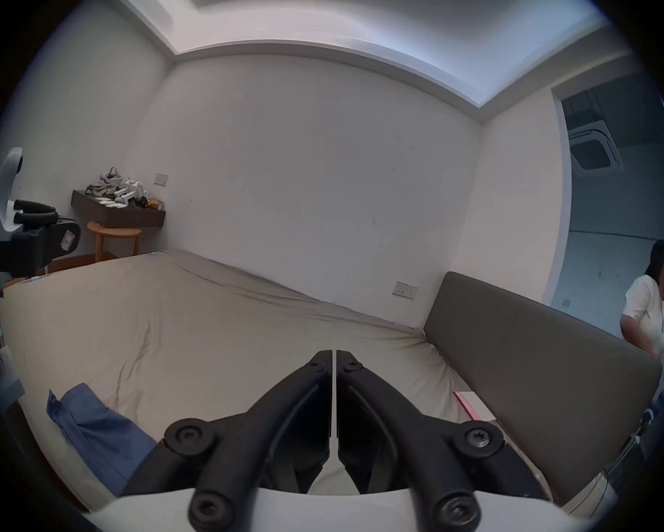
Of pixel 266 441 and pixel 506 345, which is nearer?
pixel 266 441

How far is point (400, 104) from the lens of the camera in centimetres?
121.3

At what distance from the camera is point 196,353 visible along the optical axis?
51.7cm

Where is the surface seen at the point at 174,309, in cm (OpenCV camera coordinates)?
(-63.4, 17.4, 66.4)

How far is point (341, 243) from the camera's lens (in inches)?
54.11

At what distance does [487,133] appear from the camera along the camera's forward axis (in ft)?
3.742

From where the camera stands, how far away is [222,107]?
1200mm

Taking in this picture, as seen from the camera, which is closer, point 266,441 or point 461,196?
point 266,441

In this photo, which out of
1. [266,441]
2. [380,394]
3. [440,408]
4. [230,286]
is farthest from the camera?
[230,286]

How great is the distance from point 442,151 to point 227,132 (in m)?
1.661

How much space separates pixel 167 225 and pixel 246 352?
143.3 cm

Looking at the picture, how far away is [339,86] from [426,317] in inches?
75.61

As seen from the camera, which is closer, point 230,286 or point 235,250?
point 230,286

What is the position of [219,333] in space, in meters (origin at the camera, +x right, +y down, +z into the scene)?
(-0.417, 0.250, 0.666)

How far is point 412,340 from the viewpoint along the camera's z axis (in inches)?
47.38

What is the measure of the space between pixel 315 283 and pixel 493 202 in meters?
1.349

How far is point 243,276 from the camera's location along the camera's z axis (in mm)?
1299

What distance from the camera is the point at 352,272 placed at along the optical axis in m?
1.403

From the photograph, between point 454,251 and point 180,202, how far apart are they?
2187mm

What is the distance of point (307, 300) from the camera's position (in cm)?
133.6

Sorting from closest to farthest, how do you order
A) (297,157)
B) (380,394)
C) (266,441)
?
(266,441)
(380,394)
(297,157)

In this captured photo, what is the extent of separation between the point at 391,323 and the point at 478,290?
648 mm

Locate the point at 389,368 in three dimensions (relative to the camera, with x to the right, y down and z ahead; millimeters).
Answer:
(251, 453, 816)
